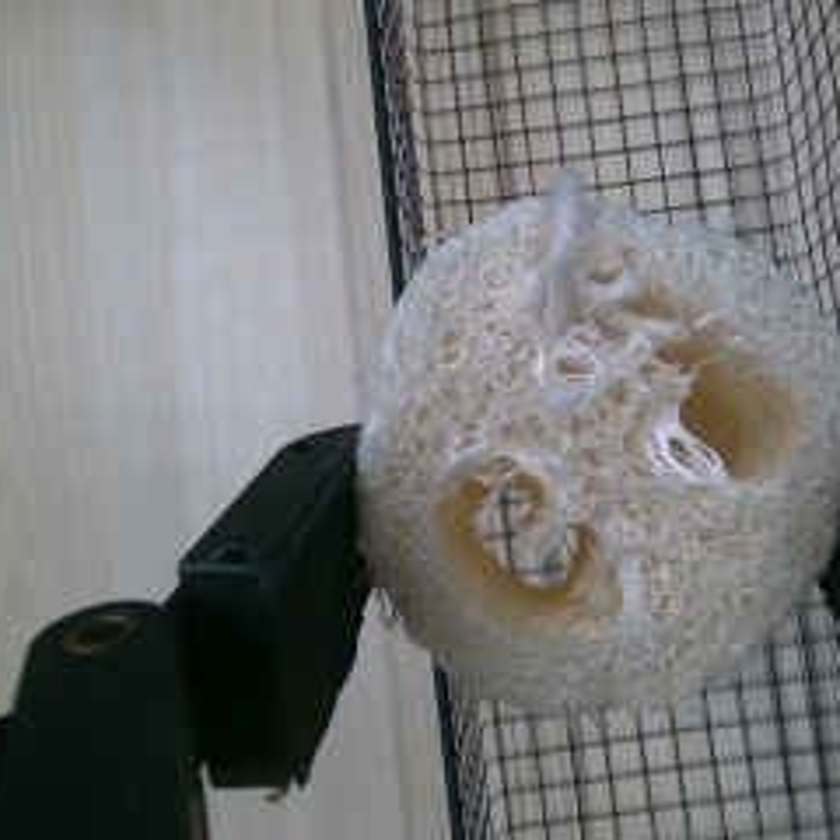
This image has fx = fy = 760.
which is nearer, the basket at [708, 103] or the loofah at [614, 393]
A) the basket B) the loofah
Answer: B
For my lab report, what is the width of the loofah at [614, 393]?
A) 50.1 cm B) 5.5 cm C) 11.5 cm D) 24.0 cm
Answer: B
